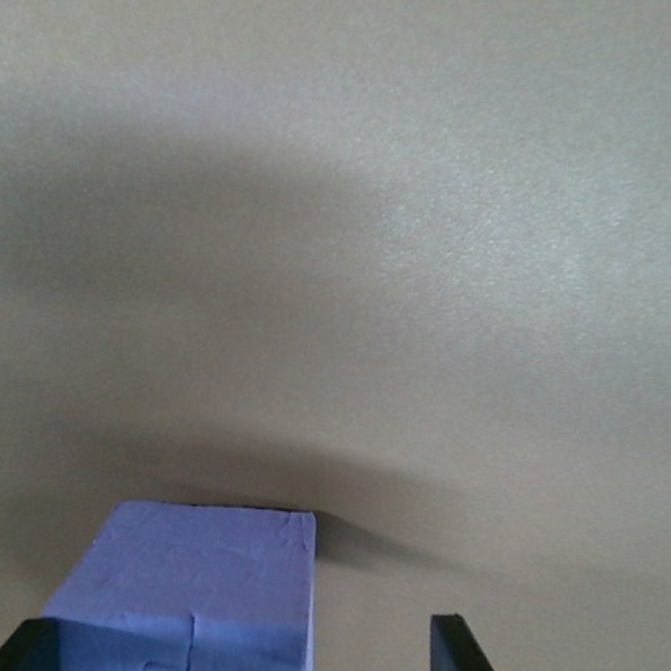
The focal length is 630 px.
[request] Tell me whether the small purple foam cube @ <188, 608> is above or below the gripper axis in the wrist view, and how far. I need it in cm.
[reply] up 1.2 cm
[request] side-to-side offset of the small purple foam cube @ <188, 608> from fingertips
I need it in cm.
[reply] left 1.2 cm
